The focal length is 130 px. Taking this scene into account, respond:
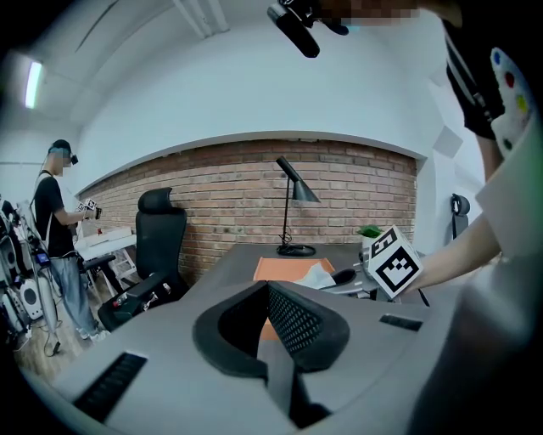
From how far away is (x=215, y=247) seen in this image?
0.887m

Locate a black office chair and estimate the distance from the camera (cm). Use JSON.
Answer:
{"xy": [161, 239], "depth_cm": 70.3}

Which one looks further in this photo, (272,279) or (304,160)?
(304,160)

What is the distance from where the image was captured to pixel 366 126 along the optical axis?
58.7cm

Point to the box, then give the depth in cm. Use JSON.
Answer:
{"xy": [284, 269], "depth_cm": 40.0}

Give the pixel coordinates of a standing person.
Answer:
[59, 229]

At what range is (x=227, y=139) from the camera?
70.7 cm

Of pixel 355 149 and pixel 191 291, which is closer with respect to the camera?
pixel 191 291

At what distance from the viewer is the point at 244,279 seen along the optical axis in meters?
0.457

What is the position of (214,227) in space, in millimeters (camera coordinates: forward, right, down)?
(869, -415, 69)

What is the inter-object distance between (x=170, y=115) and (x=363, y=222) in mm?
1619

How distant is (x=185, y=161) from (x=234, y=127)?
0.490m

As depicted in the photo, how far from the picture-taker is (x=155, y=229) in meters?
0.714

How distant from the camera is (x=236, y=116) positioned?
24.80 inches

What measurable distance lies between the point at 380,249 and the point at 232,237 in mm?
838

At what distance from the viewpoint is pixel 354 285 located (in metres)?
0.180

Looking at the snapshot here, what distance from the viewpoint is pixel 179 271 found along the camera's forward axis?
0.945m

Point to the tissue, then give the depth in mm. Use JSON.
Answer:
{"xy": [316, 276], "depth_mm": 243}

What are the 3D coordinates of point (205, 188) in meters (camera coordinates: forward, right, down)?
(0.839, -0.473, -0.210)

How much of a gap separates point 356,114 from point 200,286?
1.201 metres

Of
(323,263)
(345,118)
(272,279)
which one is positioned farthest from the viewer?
(345,118)
